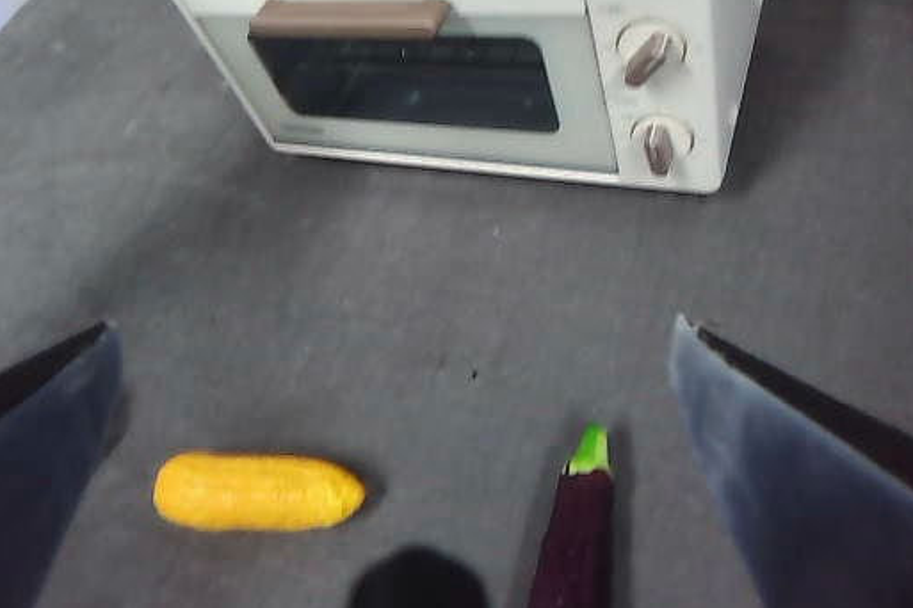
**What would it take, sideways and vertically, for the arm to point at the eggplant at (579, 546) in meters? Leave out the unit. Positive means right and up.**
[0.087, -0.243]

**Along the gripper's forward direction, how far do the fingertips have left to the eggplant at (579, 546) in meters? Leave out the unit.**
0.197

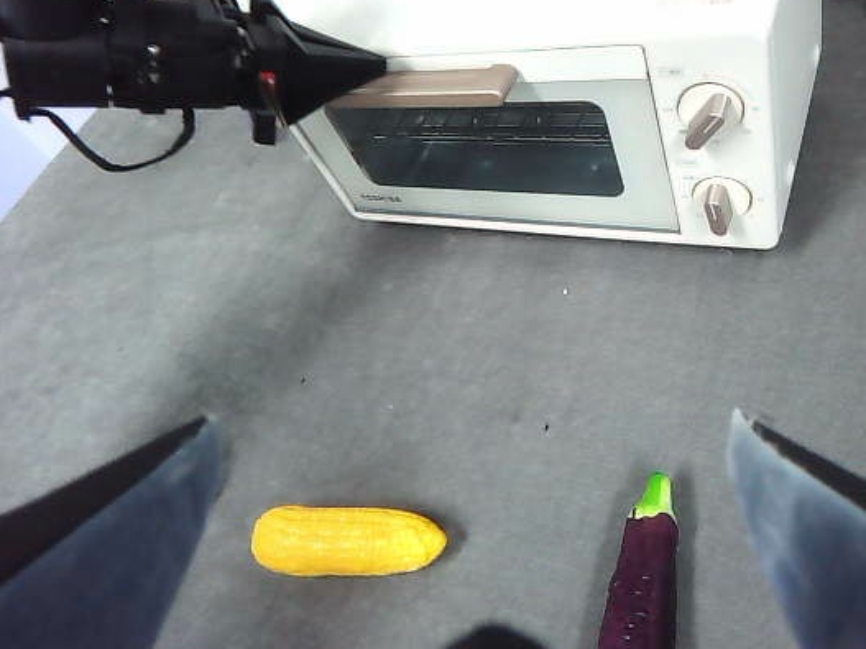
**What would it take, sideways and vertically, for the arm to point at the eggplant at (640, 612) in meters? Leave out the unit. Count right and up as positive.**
[0.082, -0.226]

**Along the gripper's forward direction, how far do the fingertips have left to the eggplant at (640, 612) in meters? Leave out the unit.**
0.188

